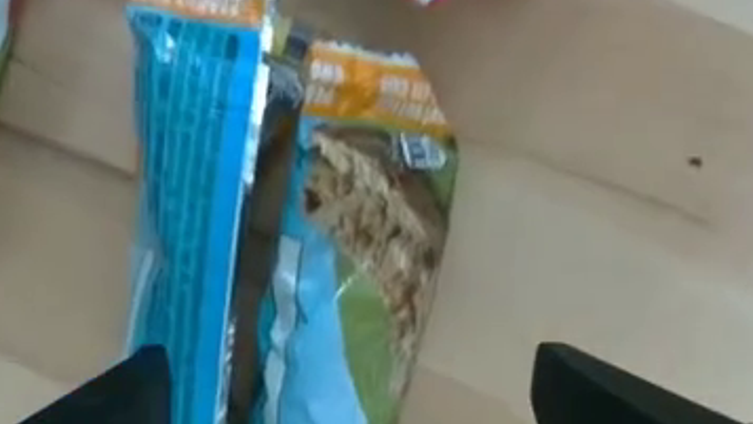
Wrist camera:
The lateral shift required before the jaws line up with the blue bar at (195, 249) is 3.1 centimeters left.
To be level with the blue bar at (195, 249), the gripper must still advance 2.6 centimeters.
